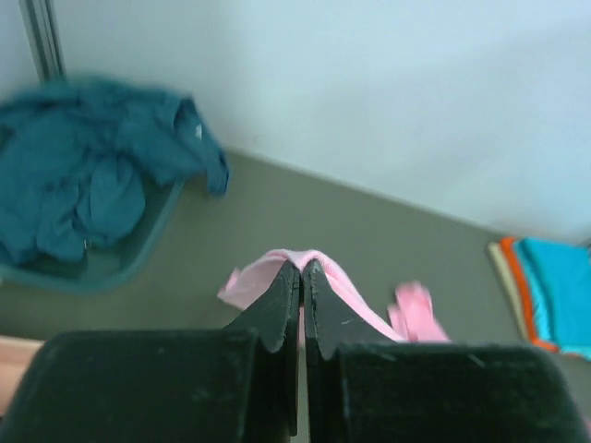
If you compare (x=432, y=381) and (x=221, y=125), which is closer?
(x=432, y=381)

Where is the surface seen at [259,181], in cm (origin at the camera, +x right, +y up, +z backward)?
(-7.8, 7.8, -68.8)

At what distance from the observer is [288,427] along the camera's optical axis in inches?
2.96

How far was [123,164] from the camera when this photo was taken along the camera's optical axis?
56.0 centimetres

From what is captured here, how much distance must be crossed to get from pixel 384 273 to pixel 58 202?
538 millimetres

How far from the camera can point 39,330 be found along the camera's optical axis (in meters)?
0.44

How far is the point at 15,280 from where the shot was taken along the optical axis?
1.504 feet

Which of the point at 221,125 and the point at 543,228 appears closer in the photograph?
the point at 221,125

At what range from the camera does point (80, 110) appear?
0.53 m

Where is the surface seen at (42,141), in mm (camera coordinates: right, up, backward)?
(-368, 115, -510)

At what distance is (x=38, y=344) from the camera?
36.2 centimetres

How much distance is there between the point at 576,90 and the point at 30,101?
32.05 inches

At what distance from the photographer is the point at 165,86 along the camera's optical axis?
596 millimetres

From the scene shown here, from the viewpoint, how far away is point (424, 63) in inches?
21.12

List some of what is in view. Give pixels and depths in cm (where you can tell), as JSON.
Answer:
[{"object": "pink cloth", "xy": [277, 268]}, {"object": "navy shirt", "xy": [82, 185], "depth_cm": 51.8}, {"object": "teal basin", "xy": [120, 263], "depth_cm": 51.2}]

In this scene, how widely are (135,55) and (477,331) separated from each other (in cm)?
77.1

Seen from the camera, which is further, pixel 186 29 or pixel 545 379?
pixel 186 29

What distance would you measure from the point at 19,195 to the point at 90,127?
0.465 feet
